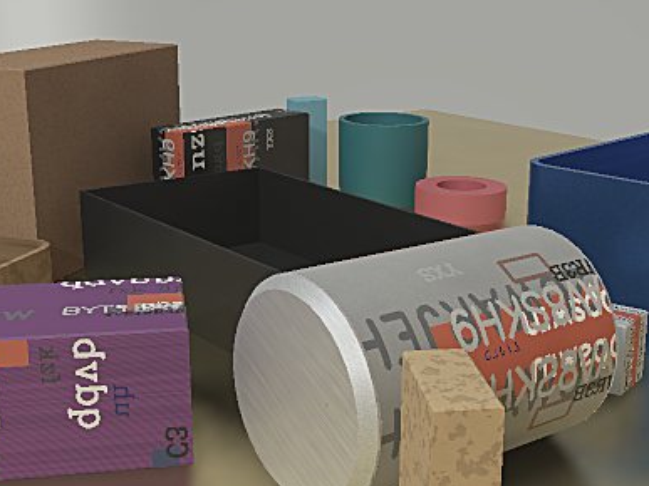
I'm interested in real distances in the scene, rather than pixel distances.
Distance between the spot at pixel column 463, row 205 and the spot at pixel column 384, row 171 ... 6.5cm
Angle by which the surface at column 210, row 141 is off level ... 90°
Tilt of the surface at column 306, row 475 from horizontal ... 90°
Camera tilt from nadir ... 75°
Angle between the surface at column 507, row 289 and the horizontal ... 41°
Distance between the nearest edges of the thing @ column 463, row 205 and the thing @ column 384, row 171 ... 0.6cm
